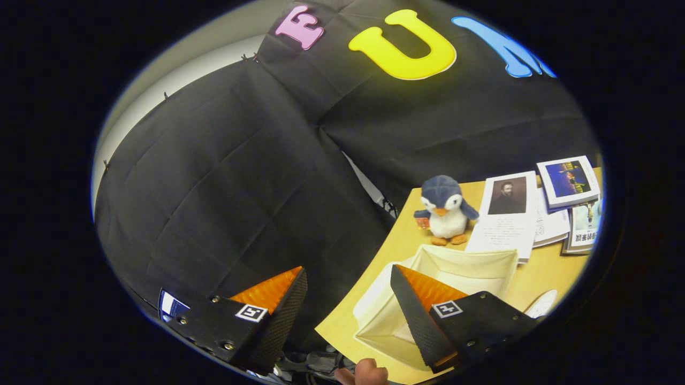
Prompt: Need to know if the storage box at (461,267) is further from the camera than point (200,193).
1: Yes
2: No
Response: 2

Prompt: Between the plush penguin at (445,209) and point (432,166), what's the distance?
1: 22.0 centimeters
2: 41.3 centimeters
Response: 2

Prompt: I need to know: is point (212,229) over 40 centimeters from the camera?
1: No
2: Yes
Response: 2

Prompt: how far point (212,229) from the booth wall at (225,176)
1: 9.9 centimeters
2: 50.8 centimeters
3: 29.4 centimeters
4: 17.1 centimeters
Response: 3

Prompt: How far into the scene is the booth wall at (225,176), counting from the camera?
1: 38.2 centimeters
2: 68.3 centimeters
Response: 2

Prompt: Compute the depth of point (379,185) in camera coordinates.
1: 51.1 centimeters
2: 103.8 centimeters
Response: 2

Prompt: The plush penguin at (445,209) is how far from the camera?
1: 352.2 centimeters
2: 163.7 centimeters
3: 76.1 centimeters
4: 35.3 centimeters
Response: 4

